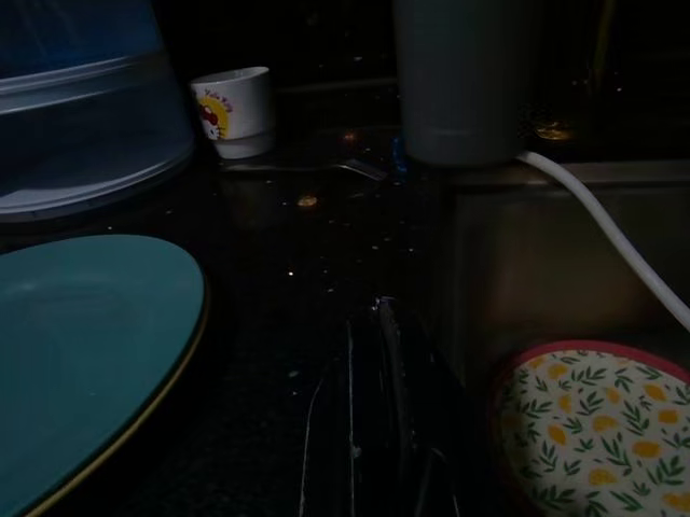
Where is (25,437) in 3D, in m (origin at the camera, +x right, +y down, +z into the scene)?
(-0.130, 0.077, 0.177)

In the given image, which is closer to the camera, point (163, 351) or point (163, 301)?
point (163, 351)

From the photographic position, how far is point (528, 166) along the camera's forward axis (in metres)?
0.390

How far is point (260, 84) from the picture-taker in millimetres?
446

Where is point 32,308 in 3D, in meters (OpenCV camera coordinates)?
(-0.186, 0.034, 0.258)

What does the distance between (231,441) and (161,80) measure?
1.279 ft

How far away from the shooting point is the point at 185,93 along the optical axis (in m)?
0.498

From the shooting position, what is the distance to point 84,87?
14.44 inches

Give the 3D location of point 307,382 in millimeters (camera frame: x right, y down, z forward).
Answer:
(-16, 57, 187)

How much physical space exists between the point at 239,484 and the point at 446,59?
1.033 ft

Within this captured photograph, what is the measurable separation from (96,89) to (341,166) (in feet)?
0.725

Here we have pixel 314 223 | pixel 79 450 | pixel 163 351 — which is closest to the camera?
pixel 79 450

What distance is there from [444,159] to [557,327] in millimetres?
211

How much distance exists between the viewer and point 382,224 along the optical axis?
0.306 meters

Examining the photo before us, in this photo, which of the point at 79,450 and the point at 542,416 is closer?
the point at 79,450

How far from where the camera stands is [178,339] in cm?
19.2

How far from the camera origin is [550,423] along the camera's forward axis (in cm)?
38.0

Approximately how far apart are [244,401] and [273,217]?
0.181m

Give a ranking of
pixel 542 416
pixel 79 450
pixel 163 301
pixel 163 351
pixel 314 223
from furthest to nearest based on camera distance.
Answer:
1. pixel 542 416
2. pixel 314 223
3. pixel 163 301
4. pixel 163 351
5. pixel 79 450

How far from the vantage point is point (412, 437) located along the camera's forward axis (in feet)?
0.214

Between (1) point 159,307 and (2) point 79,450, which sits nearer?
(2) point 79,450

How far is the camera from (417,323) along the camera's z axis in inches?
3.52

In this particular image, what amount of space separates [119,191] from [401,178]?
0.874 ft
